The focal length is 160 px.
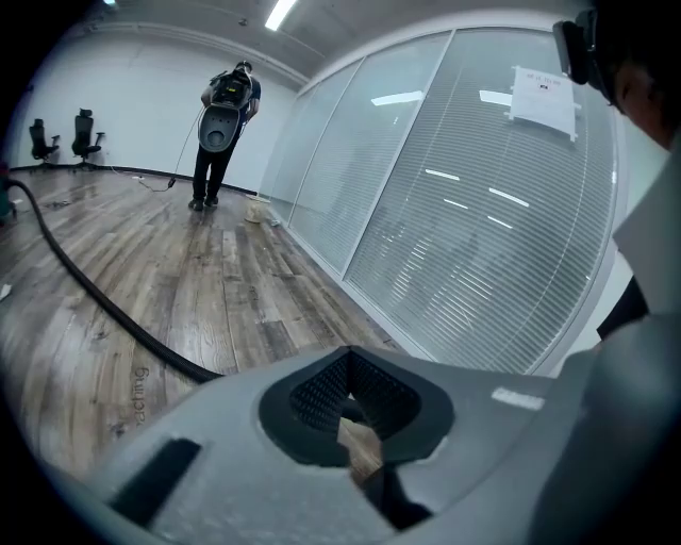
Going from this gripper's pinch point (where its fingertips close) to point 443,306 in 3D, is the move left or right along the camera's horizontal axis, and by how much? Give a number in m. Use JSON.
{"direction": "right", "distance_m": 0.430}

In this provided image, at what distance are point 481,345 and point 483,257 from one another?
0.372 meters

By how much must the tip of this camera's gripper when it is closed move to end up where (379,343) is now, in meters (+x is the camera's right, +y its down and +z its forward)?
(0.143, 0.272, 0.599)

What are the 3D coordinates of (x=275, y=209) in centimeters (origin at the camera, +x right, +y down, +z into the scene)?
(-104.2, -93.6, 215.3)

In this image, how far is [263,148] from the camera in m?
2.676

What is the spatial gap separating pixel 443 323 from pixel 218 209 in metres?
2.240

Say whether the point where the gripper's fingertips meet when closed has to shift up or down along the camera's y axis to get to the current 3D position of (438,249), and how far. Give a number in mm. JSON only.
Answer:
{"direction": "up", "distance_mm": 164}

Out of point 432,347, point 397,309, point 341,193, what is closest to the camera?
point 432,347

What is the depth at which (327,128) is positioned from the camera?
54.00 inches

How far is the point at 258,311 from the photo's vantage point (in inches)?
22.93

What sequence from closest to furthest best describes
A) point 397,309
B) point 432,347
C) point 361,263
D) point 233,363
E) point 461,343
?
point 233,363
point 461,343
point 432,347
point 397,309
point 361,263

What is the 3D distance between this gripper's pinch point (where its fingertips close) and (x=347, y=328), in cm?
64.2

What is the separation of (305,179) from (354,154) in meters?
0.711

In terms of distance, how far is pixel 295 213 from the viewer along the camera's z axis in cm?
167.8

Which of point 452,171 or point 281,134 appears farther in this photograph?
point 281,134

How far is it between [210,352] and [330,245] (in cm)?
100.3

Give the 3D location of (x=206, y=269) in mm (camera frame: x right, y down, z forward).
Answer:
(-668, -17, 633)

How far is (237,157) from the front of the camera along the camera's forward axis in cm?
252.5

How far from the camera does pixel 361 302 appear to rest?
0.951 m

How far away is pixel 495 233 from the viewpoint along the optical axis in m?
0.515

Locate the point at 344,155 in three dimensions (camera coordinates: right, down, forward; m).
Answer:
(-0.021, -0.968, 1.162)

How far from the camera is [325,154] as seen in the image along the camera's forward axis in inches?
53.36

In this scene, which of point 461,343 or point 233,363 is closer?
point 233,363

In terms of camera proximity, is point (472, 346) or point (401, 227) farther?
point (401, 227)

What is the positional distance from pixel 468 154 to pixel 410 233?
19.71 inches

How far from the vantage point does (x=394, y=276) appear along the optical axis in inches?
33.51

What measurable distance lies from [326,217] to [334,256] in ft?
1.149
